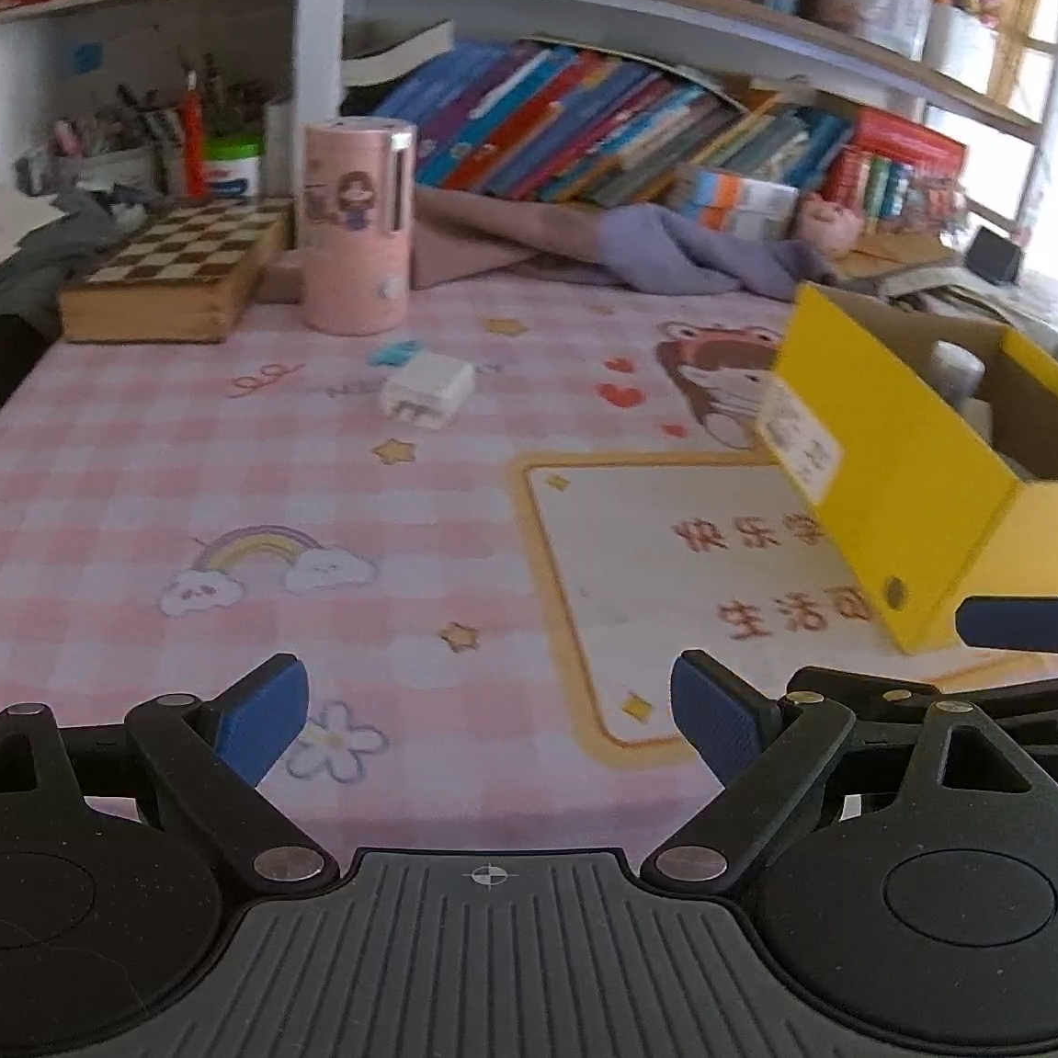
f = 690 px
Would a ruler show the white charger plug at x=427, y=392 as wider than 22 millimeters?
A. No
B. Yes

B

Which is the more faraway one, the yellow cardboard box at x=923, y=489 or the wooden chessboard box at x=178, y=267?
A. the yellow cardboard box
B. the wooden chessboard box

B

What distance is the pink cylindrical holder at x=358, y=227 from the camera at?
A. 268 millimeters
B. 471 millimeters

B

